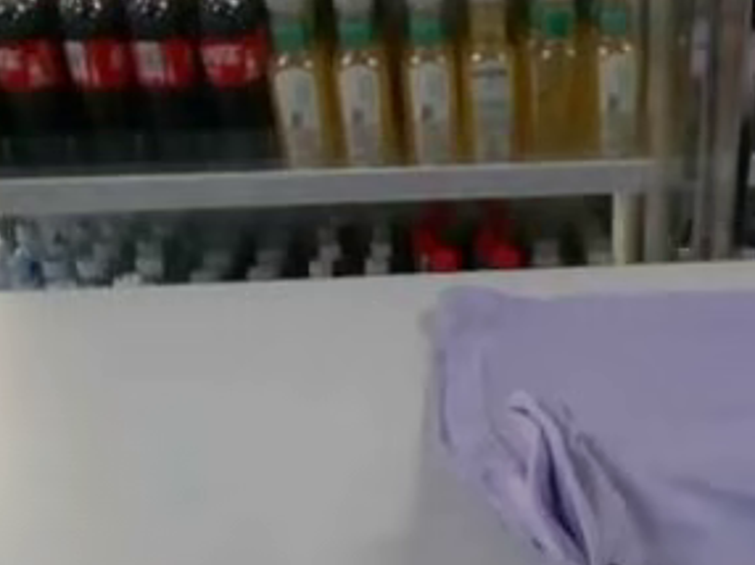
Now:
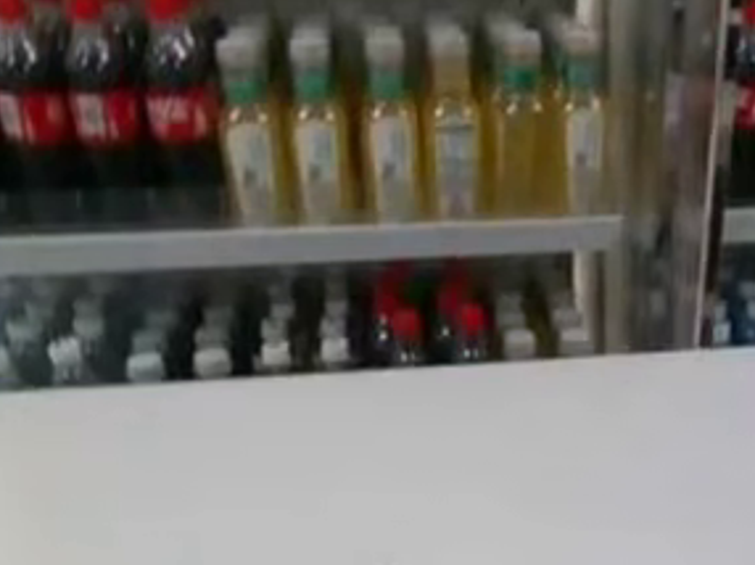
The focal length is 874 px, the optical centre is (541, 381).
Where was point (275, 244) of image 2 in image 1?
[320, 184]
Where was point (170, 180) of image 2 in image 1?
[222, 123]
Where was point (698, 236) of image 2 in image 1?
[727, 179]
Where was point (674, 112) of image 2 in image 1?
[701, 54]
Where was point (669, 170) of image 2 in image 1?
[697, 113]
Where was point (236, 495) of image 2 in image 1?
[259, 368]
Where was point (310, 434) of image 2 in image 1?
[328, 323]
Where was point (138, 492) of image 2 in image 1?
[176, 365]
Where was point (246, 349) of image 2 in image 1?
hidden
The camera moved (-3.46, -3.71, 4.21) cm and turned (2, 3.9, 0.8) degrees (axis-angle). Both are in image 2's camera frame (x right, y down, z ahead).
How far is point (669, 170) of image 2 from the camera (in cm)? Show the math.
Match in image 1: (697, 113)
Lens distortion: small
With the camera's turn undone = (697, 113) rotated by (-2, -3.9, -0.8) degrees = (632, 147)
Disparity in x = 632 − 669 = -37 px
Pixels from centre = 632 − 541 = 91 px
Depth = (focal length × move right − pixels from centre × move ahead) / disparity = (874 × (-3.46) − 91 × 4.21) / (-37) = (-3024.04 − 383.11) / (-37) = -3407.15 / (-37) = 92.1 cm
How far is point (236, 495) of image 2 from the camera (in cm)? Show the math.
Match in image 1: (259, 368)
Lens distortion: small
With the camera's turn undone = (259, 368) rotated by (-2, -3.9, -0.8) degrees = (192, 403)
Disparity in y = 403 − 495 = -92 px
Pixels from centre = 403 − 381 = 22 px
Depth = (focal length × move down − pixels from centre × move ahead) / disparity = (874 × (-3.71) − 22 × 4.21) / (-92) = (-3242.54 − 92.62) / (-92) = -3335.16 / (-92) = 36.3 cm
